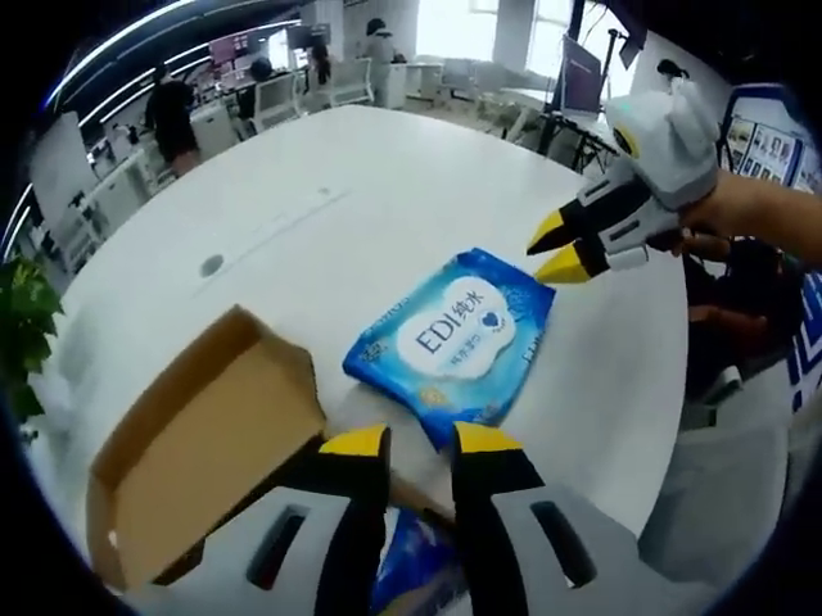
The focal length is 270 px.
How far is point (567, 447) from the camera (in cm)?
18.9
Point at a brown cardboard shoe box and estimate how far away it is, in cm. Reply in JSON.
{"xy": [207, 435], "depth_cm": 15.5}
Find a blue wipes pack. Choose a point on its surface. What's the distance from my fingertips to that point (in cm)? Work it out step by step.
Where the fingertips would meet: pixel (416, 410), depth ≈ 12.4 cm
Blue wipes pack: pixel (452, 349), depth ≈ 20.0 cm
Ahead = object depth − fingertip depth = 20.0 − 12.4 = 7.6 cm
Right of the fingertips ≈ 2.6 cm
Down from the fingertips ≈ -1.8 cm
Total distance = √(ahead² + right² + down²) = √(7.6² + 2.6² + (-1.8)²) = 8.2 cm
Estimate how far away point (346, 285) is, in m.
0.28
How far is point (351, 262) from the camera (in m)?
0.30
